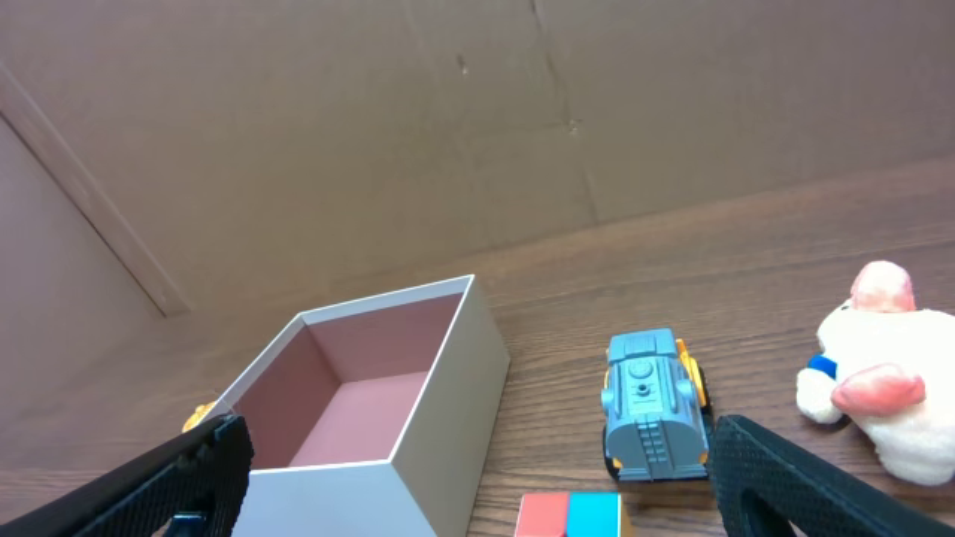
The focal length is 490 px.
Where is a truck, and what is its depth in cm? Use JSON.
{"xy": [654, 406], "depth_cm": 24.3}
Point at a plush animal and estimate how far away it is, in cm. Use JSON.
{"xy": [875, 372], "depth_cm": 22.1}
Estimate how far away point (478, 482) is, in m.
0.326
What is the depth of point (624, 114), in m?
0.541
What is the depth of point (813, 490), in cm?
6.6
